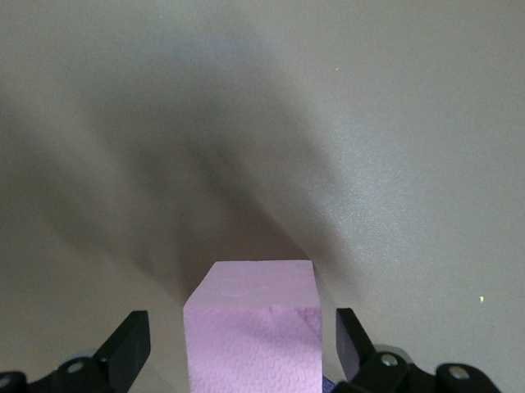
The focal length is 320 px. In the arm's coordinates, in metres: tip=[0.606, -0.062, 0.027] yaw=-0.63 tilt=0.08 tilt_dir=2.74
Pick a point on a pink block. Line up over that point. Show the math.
Pink block: at (255, 332)
Spot straight below the gripper: (243, 313)
Error right in the image ≈ 0.009 m
Error up in the image ≈ 0.008 m, after correcting for the viewing angle (in raw pixels, the point is below the landing spot)
Image right, in the arm's axes = (cos(yaw), sin(yaw)) = (cos(-0.63), sin(-0.63)) = (0.808, -0.589)
Image up, in the arm's axes = (-sin(yaw), cos(yaw)) = (0.589, 0.808)
Move = error right × image right + error up × image up = 0.009 × (0.808, -0.589) + 0.008 × (0.589, 0.808) = (0.012, 0.001) m
Target = tip + move = (0.606, -0.062) + (0.012, 0.001) = (0.618, -0.061) m
Length of the move = √(0.012² + 0.001²) = 0.012 m
Lined up before the move (within 0.02 m)? 0.012 < 0.02, so yes
